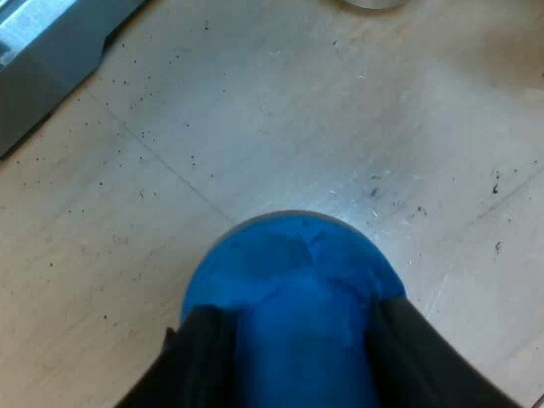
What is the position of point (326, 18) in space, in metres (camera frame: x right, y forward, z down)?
(0.026, 0.286, -0.088)

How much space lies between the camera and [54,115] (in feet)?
0.881

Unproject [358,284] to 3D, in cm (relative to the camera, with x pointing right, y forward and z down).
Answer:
(1.7, 11.7, 1.6)

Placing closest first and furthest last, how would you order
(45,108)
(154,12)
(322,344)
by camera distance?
1. (322,344)
2. (45,108)
3. (154,12)

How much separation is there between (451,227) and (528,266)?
0.040m

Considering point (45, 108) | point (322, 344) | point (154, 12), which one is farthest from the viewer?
point (154, 12)

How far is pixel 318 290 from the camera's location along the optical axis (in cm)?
11.1

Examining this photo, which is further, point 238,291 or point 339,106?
point 339,106

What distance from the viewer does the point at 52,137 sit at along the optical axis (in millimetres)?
267

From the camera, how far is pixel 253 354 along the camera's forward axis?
0.100m

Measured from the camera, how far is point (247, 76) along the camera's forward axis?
0.279m

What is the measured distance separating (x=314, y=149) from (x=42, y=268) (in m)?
0.130

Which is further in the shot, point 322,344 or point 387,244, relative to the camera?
point 387,244

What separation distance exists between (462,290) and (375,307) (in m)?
0.175

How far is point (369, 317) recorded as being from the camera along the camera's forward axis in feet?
0.374

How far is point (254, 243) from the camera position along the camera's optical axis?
122 mm

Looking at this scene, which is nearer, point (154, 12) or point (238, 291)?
point (238, 291)

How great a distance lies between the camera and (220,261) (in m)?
0.125

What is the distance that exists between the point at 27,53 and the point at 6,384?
13.6cm

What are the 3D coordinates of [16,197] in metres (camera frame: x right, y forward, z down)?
(-0.111, 0.262, -0.003)

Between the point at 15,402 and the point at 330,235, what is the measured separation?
0.192 m

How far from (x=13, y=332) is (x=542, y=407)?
0.769 feet

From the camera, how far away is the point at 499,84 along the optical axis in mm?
288
